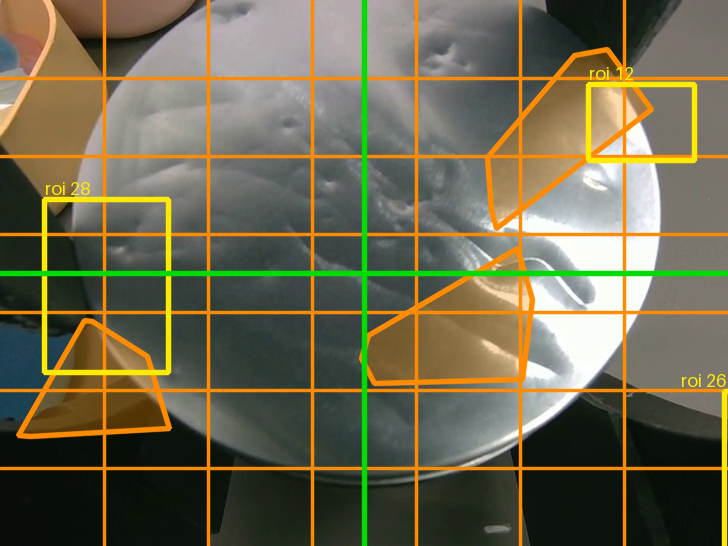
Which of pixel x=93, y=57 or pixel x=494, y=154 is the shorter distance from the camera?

It's pixel x=494, y=154.

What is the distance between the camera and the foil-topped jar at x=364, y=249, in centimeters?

Around 6.3 cm.

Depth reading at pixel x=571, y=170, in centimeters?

6.4 cm, roughly.

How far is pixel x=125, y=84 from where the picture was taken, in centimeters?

Its depth is about 6.9 cm.

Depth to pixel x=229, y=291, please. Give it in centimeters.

The depth is 6.1 cm.

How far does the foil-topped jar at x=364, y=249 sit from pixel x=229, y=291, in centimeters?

approx 2.0 cm

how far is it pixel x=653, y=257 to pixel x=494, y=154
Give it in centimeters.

Approximately 2.6 cm.

